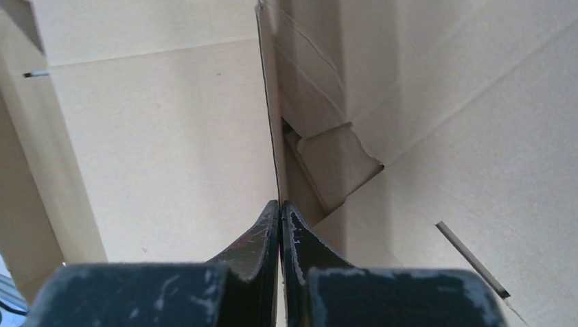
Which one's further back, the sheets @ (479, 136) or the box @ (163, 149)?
The box.

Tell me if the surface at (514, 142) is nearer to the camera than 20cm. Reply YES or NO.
YES.

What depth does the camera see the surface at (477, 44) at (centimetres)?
12.5cm.

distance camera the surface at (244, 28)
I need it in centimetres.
17.0cm.

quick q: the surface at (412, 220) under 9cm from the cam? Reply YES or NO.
NO.

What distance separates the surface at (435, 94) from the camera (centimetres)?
13.8cm.

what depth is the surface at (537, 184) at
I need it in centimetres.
13.0cm.

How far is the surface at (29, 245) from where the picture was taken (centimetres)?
37.2cm.

